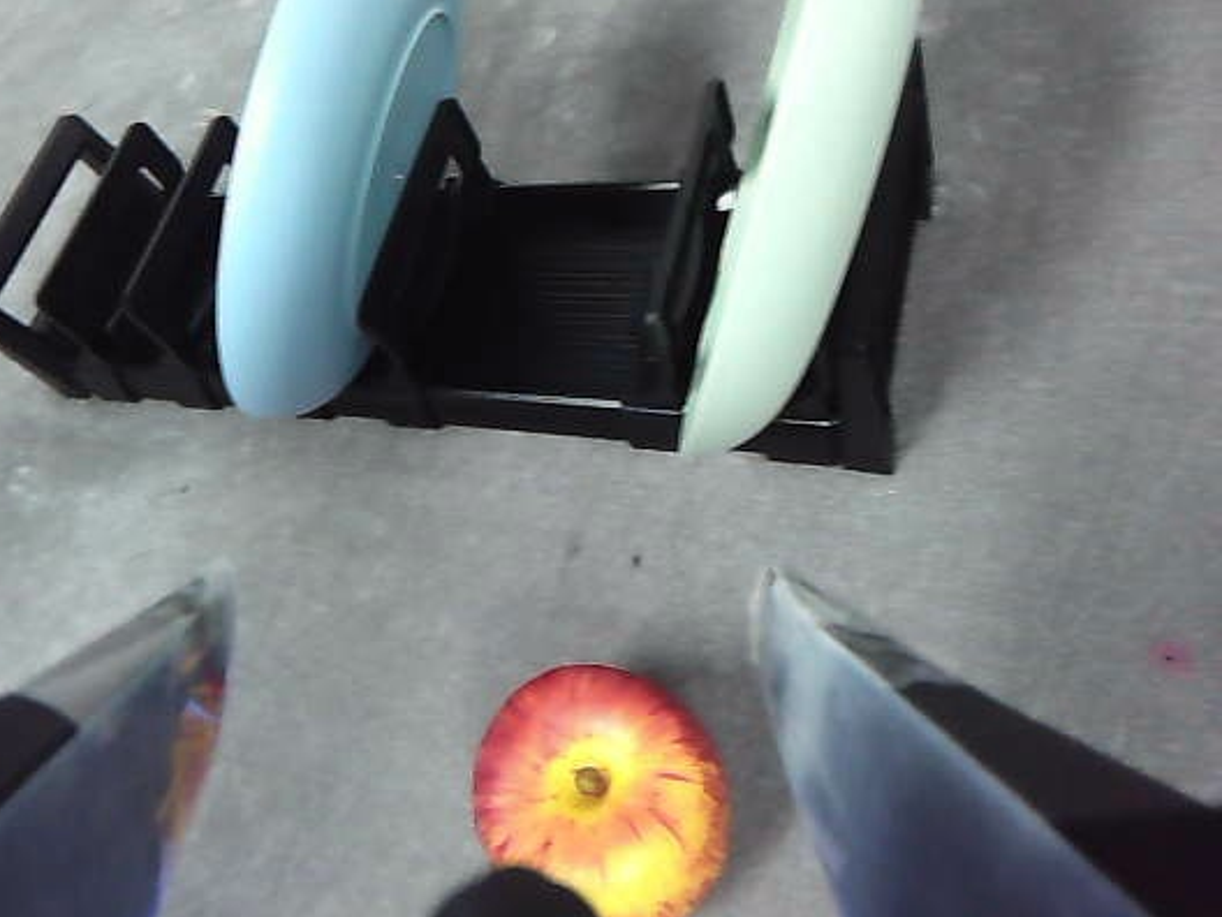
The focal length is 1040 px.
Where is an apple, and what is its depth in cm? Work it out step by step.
Location: (602, 781)
Endpoints: (496, 720), (720, 872)
Size in the image = √((720 - 496)² + (872 - 720)²) = 271 px
Actual size ≈ 7.1 cm
Distance = focal length · actual size / size in the image = 1040 · 7.1 / 271 = 27.2 cm
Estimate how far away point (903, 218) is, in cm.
34.4
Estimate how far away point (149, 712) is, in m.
0.104
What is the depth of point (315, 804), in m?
0.371
